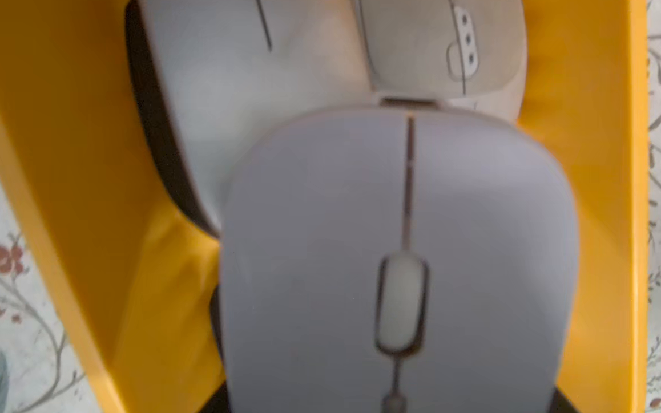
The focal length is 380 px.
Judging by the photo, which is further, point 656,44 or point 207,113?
point 656,44

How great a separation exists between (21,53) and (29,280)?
0.11m

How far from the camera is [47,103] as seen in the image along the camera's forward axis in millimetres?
102

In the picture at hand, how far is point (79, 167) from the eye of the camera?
0.11 metres

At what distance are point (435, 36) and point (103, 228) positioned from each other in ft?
0.36

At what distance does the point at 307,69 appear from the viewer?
10.3 centimetres

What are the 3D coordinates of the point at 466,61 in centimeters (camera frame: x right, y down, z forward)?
(4.2, -4.2, 11.1)

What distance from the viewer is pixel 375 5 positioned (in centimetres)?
10.7

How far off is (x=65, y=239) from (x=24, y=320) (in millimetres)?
102

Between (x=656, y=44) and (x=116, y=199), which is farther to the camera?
(x=656, y=44)

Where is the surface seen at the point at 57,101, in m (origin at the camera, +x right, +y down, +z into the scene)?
(-0.068, -0.026, 0.105)

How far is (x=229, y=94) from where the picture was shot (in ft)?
0.33

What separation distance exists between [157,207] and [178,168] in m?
0.02

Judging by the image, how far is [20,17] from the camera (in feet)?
0.31

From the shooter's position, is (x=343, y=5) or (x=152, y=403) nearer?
(x=343, y=5)

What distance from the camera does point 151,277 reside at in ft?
0.44

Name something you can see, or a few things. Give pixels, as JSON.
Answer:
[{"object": "pale grey mouse", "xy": [395, 292]}]

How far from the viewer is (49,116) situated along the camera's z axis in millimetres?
102
